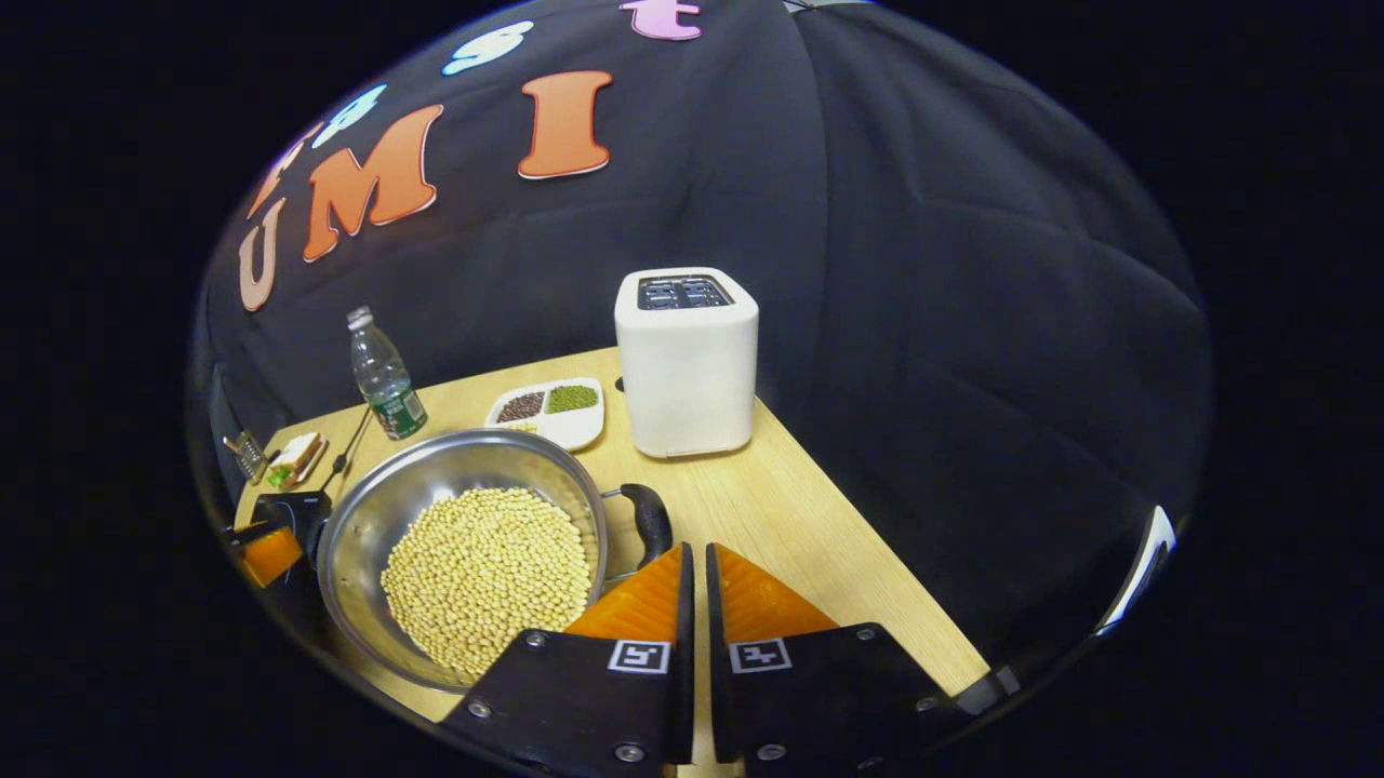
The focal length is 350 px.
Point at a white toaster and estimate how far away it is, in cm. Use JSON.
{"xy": [684, 309], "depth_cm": 27.2}
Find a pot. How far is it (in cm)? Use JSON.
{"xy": [454, 463], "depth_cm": 26.3}
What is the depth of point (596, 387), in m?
0.443
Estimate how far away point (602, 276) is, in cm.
58.8
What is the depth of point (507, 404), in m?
0.419
